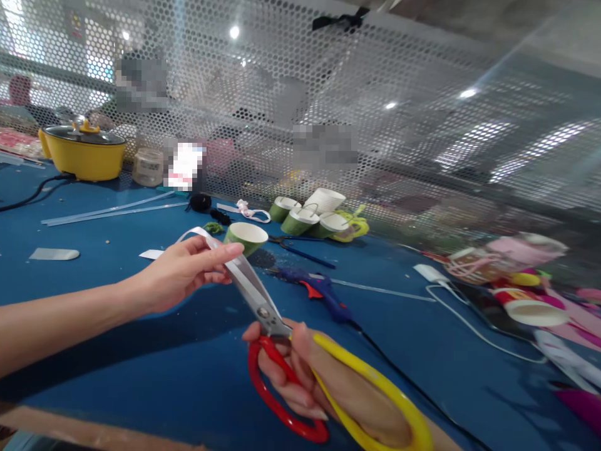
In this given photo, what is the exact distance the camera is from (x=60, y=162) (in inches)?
10.22

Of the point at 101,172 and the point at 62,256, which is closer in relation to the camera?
the point at 62,256

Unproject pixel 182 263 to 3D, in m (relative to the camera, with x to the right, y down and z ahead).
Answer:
(-0.096, 0.045, 0.151)

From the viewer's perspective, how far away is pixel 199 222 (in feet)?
1.336

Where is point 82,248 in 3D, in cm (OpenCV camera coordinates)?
(-30.5, 4.9, 19.4)

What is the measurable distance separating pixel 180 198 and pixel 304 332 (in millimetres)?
459

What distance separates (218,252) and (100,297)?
0.354 feet

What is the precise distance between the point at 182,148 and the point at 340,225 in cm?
48.5

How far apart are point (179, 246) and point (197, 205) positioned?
29.3 cm

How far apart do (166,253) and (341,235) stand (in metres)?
0.524

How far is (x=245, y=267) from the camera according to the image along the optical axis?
0.200 metres

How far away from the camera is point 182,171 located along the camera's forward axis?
447 millimetres

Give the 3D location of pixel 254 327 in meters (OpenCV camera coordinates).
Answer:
(-0.043, 0.132, 0.198)

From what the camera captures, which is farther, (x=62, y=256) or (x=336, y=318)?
(x=336, y=318)

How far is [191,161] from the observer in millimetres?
452

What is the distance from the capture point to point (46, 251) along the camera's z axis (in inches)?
6.21

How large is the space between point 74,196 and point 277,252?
1.531 feet

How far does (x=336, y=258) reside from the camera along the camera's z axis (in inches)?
21.92

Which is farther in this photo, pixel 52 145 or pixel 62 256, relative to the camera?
pixel 52 145

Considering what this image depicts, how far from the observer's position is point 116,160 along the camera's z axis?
0.330 m

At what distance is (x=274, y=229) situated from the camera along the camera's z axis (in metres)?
0.552
